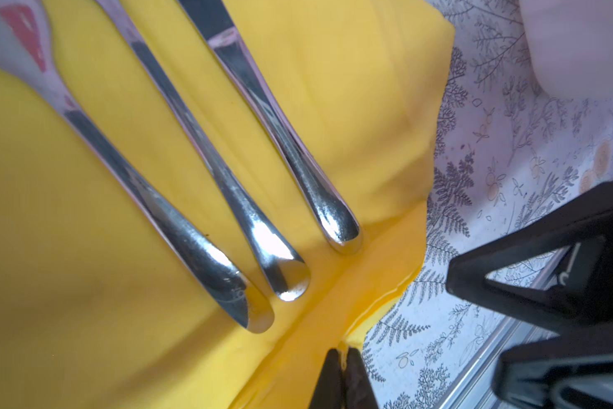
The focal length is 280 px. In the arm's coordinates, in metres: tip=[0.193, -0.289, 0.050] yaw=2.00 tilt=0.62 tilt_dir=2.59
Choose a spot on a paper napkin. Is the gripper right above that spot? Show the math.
Paper napkin: at (346, 70)
Where the gripper would land: (297, 311)
Error right in the image ≈ 0.023 m
Error up in the image ≈ 0.099 m
Image right, in the arm's axes = (cos(yaw), sin(yaw)) = (cos(2.00), sin(2.00)) = (-0.416, 0.909)
Image up, in the arm's axes = (-sin(yaw), cos(yaw)) = (-0.909, -0.416)
Move = error right * image right + error up * image up = 0.023 * (-0.416, 0.909) + 0.099 * (-0.909, -0.416) = (-0.100, -0.020) m
New position = tip + move = (0.193, -0.289) + (-0.100, -0.020) = (0.093, -0.309) m
Length of the move = sqrt((-0.100)^2 + (-0.020)^2) = 0.102 m
Lined up (within 0.02 m)? 0.102 >= 0.02, so no
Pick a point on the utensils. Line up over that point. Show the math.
Utensils: at (227, 188)
Where the gripper would land: (297, 311)
Error right in the image ≈ -0.028 m
Error up in the image ≈ 0.055 m
Image right, in the arm's axes = (cos(yaw), sin(yaw)) = (cos(2.00), sin(2.00)) = (-0.416, 0.909)
Image up, in the arm's axes = (-sin(yaw), cos(yaw)) = (-0.909, -0.416)
Move = error right * image right + error up * image up = -0.028 * (-0.416, 0.909) + 0.055 * (-0.909, -0.416) = (-0.038, -0.048) m
New position = tip + move = (0.193, -0.289) + (-0.038, -0.048) = (0.155, -0.337) m
Length of the move = sqrt((-0.038)^2 + (-0.048)^2) = 0.061 m
Lined up to begin with (within 0.02 m)? 0.061 >= 0.02, so no
